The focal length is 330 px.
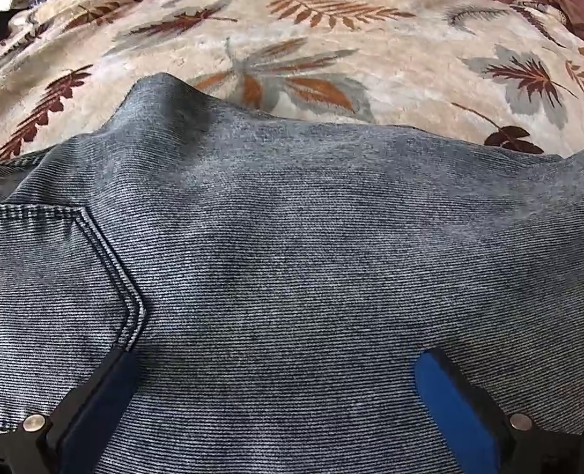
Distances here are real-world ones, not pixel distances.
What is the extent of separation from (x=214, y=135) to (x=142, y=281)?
7.5 cm

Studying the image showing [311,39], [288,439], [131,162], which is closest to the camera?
[288,439]

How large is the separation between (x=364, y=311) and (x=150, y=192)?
93 mm

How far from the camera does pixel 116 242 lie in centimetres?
11.3

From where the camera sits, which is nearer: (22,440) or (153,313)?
(22,440)

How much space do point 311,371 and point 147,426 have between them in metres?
0.058

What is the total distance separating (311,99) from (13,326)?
0.685ft

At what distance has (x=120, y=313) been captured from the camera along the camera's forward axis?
0.102 metres

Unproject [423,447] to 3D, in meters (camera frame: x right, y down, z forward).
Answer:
(0.045, 0.068, 0.086)

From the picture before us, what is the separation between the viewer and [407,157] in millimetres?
145

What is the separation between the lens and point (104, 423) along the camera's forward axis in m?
0.069

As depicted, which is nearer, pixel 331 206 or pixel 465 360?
pixel 465 360

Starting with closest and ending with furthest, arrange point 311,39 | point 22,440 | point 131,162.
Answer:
point 22,440 → point 131,162 → point 311,39

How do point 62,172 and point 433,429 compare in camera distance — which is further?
point 62,172

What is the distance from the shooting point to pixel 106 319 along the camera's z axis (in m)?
0.100

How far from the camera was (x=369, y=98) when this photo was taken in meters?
0.205

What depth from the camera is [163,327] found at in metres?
0.101

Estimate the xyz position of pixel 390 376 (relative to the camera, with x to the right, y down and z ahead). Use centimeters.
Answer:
(3.3, 4.5, 9.8)

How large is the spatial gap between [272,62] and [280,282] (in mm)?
197

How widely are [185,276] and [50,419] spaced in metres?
0.066

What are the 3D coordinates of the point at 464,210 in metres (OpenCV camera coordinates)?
(0.076, -0.013, 0.131)

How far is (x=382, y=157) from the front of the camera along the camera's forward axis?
0.473ft

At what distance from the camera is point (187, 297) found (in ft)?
0.349
